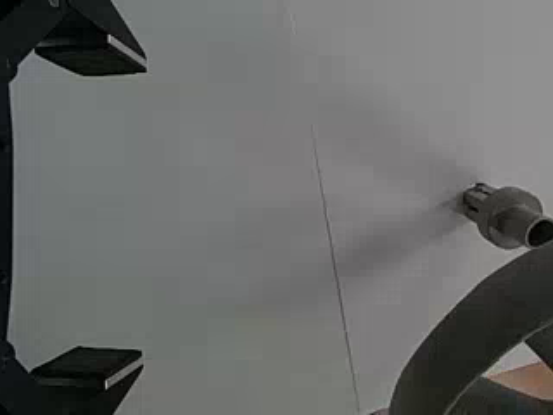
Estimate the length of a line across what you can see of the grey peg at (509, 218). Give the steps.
True span ≈ 6.6 cm
Edges: (509, 187), (509, 248)
Apparent span = 248 − 187 = 61 px
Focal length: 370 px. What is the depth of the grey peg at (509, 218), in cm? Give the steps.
Distance = focal length × true span ÷ apparent span = 370 × 6.6 ÷ 61 = 40.0 cm
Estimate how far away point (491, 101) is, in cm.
45.0
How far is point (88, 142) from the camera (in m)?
0.385
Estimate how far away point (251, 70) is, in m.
0.396
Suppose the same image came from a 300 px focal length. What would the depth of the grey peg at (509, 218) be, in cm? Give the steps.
Distance = focal length × true span ÷ apparent span = 300 × 6.6 ÷ 61 = 32.5 cm
